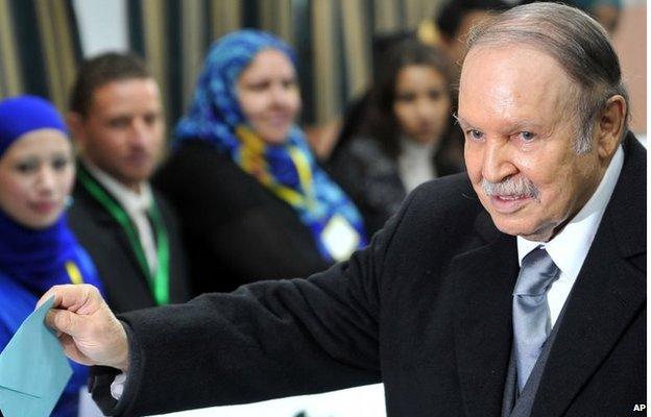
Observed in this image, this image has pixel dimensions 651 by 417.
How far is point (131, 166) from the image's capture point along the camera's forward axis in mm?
6868

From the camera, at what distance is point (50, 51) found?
310 inches

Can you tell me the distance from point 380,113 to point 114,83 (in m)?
1.59

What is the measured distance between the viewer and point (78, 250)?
19.3 feet

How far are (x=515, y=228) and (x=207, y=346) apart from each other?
714mm

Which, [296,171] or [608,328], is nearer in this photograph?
[608,328]

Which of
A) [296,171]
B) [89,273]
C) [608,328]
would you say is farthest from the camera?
[296,171]

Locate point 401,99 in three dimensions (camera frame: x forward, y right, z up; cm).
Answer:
(828, 29, 42)

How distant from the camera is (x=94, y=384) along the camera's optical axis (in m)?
3.67

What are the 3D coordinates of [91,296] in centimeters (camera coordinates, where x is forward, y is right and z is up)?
(352, -38, -14)

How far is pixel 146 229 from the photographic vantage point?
6788mm

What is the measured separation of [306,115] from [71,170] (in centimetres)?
392

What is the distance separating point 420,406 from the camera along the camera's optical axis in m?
3.64

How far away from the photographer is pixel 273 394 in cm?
386

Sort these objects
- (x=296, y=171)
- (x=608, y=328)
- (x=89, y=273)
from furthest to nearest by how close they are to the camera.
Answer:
(x=296, y=171) > (x=89, y=273) > (x=608, y=328)

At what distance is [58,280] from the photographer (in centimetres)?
556

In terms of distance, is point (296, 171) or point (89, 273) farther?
point (296, 171)

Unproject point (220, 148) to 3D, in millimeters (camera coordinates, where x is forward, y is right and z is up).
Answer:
(7496, -363, 208)

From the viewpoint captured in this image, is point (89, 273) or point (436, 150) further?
point (436, 150)

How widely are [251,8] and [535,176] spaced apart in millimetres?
6020

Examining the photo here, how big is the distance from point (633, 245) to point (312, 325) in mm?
730

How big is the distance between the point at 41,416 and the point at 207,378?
1.19ft

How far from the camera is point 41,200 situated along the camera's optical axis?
5.73m
